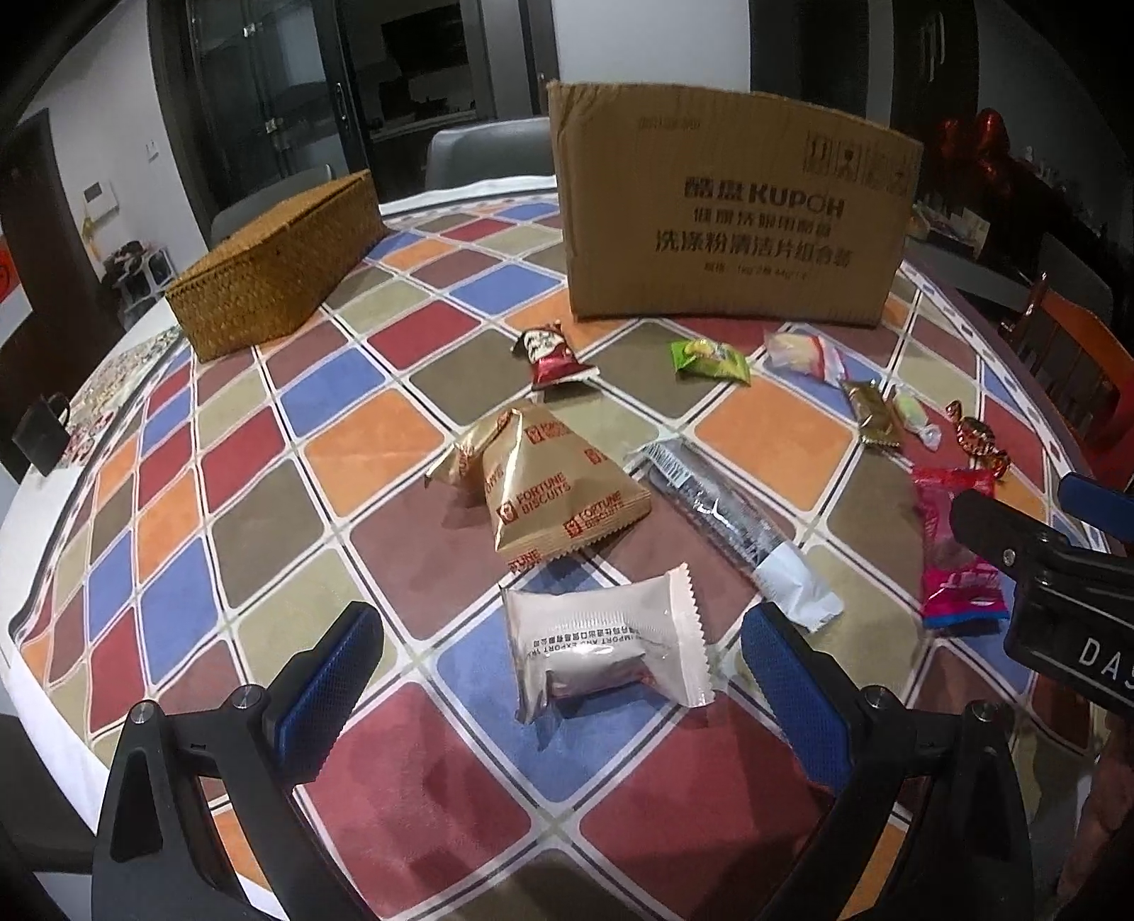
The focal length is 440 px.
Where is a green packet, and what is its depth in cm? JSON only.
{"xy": [694, 356], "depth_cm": 21.5}
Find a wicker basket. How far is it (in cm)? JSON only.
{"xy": [266, 279], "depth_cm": 27.4}
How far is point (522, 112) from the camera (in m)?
1.059
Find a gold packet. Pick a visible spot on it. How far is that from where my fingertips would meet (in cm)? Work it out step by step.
Where the fingertips would meet: pixel (561, 596), depth ≈ 13.1 cm
Gold packet: pixel (557, 494), depth ≈ 15.0 cm
Forward = object depth - fingertip depth = 15.0 - 13.1 = 1.9 cm
Right of the fingertips ≈ -0.1 cm
Down from the fingertips ≈ -3.1 cm
Total distance = sqrt(forward^2 + right^2 + down^2) = sqrt(1.9^2 + (-0.1)^2 + (-3.1)^2) = 3.6 cm
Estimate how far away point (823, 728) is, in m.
0.062
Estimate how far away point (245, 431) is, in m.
0.240
